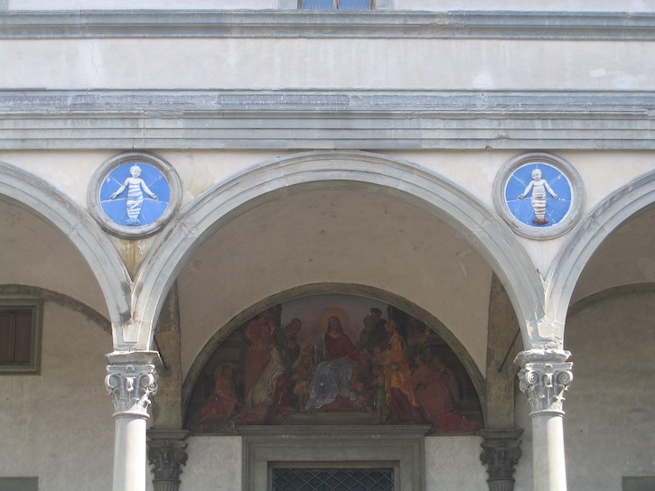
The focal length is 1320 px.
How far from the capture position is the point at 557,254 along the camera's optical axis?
12.2 m

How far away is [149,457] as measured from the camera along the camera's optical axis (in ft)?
48.3

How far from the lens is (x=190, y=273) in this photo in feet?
47.4

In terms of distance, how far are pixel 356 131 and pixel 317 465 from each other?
4.28m

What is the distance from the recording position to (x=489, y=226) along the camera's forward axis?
40.4 feet

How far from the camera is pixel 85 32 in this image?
1299 cm

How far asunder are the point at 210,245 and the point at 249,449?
2.44 metres

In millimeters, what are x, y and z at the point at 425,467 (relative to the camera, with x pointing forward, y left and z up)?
(14766, -1093, -2495)

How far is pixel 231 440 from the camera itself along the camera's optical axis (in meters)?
14.9

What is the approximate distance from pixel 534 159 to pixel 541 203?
462 millimetres

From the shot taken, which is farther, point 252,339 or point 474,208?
point 252,339

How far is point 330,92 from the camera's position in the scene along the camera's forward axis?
42.0ft

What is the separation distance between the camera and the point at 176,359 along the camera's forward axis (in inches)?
589

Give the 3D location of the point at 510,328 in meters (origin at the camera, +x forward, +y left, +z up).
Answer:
(14.79, -2.06, -0.93)

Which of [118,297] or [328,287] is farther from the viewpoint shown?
[328,287]

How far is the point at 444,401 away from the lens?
15078 mm

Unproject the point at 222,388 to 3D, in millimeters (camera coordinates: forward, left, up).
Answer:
(15109, 1201, -1642)

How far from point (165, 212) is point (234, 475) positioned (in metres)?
3.80

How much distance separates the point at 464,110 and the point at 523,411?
408 cm

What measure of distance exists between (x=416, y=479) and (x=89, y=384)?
3.85 metres
